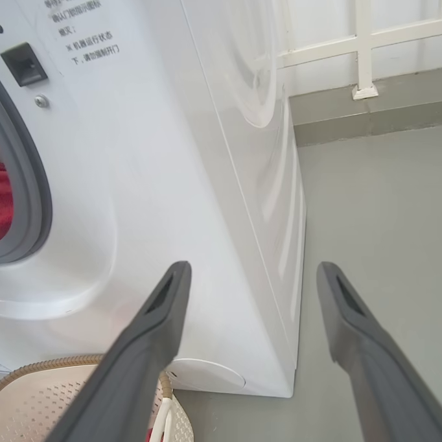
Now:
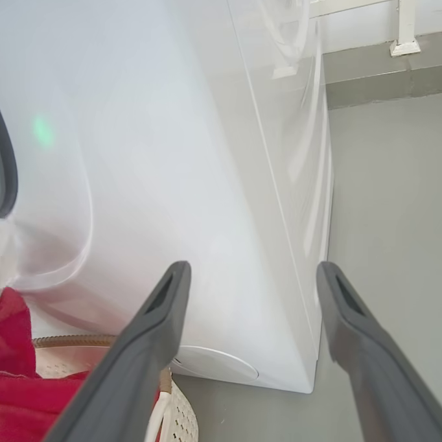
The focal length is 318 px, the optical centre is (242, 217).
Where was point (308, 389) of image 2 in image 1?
[289, 394]
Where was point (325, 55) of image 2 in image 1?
[294, 99]
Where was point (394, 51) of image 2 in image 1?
[355, 95]
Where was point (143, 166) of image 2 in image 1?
[157, 219]
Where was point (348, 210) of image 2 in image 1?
[321, 237]
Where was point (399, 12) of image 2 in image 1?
[358, 62]
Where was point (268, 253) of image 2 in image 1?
[247, 277]
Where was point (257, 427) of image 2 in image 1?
[246, 431]
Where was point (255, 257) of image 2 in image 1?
[237, 280]
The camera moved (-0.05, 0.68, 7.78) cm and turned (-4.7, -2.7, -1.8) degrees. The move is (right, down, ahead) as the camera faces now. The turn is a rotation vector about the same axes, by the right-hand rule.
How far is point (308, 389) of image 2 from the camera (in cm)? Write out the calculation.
In image 1: (289, 394)
Lens distortion: small
Without the rotation = (289, 394) rotated by (4.7, 2.7, 1.8) degrees = (297, 364)
Shift in y = 364 − 389 = -25 px
Pixels from centre = 364 − 217 = 147 px
Depth = (focal length × move down − pixels from centre × move ahead) ÷ shift = (318 × 0.68 − 147 × 7.78) ÷ (-25) = (216.24 − 1143.66) ÷ (-25) = -927.42 ÷ (-25) = 37.1 cm
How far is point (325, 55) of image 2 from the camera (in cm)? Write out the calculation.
In image 1: (294, 99)
Lens distortion: small
Without the rotation = (294, 99) rotated by (4.7, 2.7, 1.8) degrees = (316, 69)
Shift in y = 69 − 55 = 14 px
Pixels from centre = 69 − 217 = -148 px
Depth = (focal length × move down − pixels from centre × move ahead) ÷ shift = (318 × 0.68 − (-148) × 7.78) ÷ 14 = (216.24 − (-1151.44)) ÷ 14 = 1367.68 ÷ 14 = 97.7 cm
